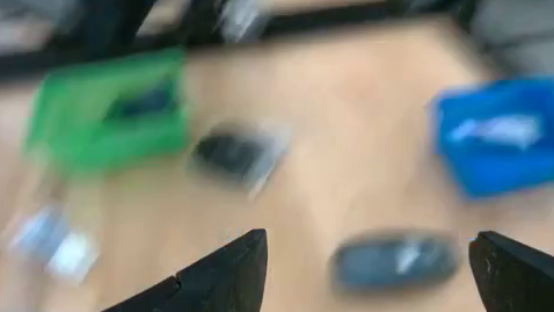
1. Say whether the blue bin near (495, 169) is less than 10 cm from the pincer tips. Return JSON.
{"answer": false}
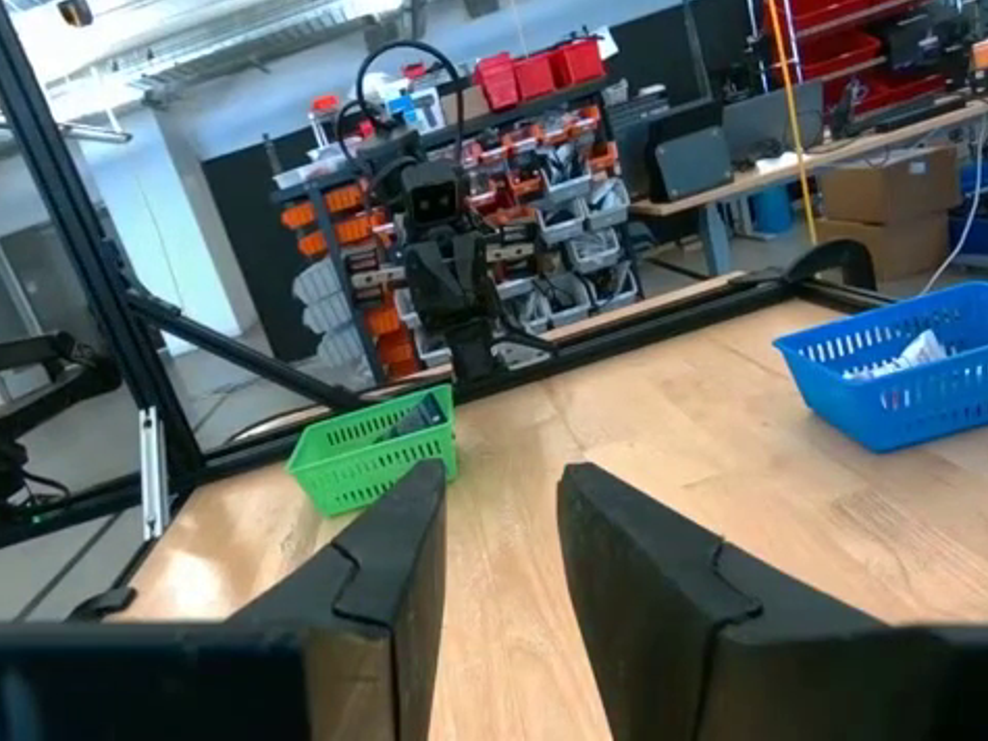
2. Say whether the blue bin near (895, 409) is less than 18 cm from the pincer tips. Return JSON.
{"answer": false}
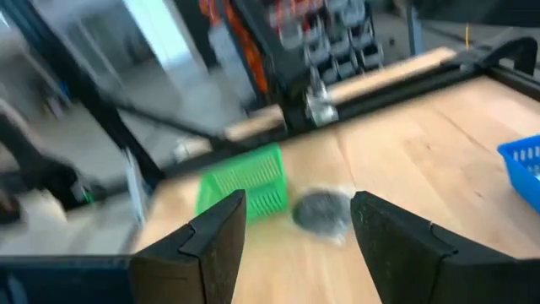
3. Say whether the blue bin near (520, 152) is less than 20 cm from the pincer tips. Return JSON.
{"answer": false}
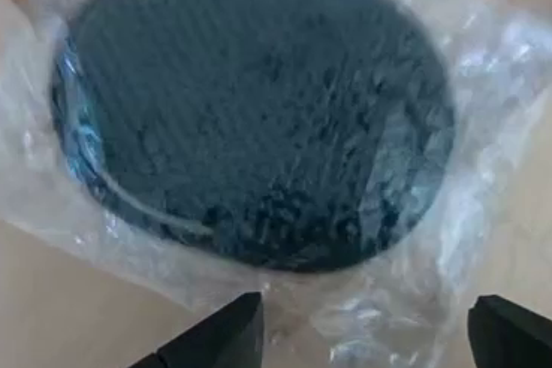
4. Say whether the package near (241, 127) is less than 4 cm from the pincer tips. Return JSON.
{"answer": false}
